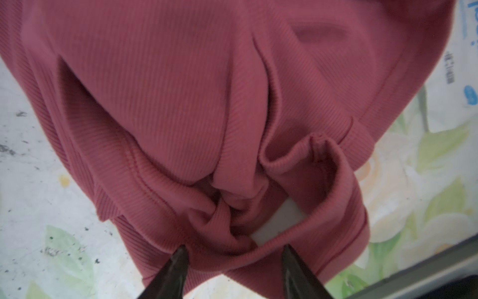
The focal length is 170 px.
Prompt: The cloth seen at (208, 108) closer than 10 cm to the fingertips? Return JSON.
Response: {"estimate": true}

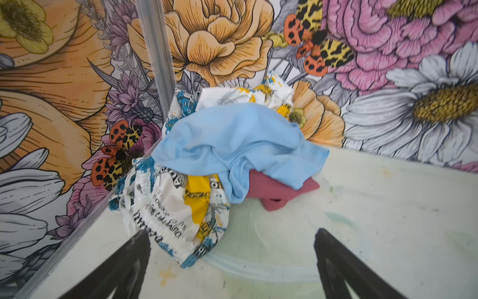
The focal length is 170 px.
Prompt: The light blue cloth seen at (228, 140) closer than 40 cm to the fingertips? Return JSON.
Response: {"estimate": true}

